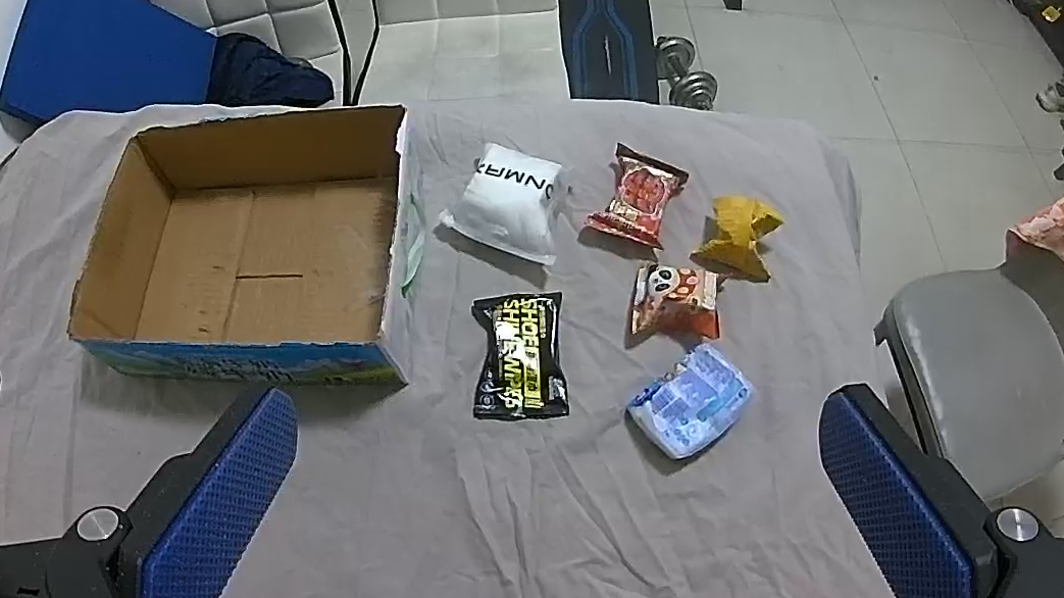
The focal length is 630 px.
Operator: Moving the blue-white pack near (x=691, y=400) only sideways to close the gap with the white pouch, does it go right or left?
Robot: Left
Operator: If the arm picks up objects in order from the left of the image to the right, which does it grab first, the white pouch or the blue-white pack near (x=691, y=400)?
Robot: The white pouch
